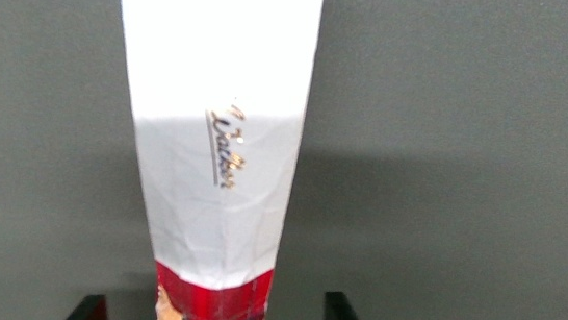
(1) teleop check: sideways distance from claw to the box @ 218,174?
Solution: Right by 7 millimeters
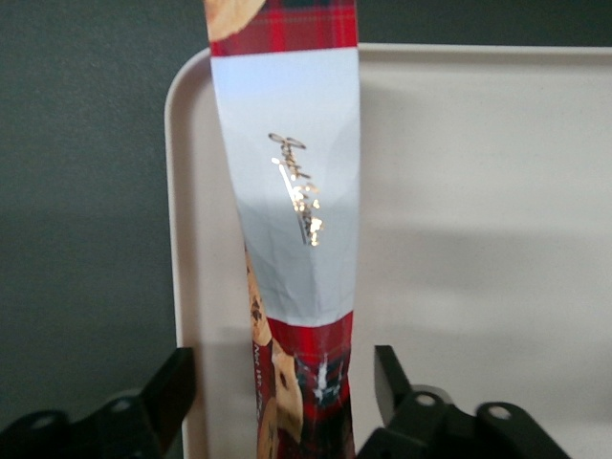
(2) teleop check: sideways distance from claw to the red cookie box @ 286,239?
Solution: Right by 6 millimeters
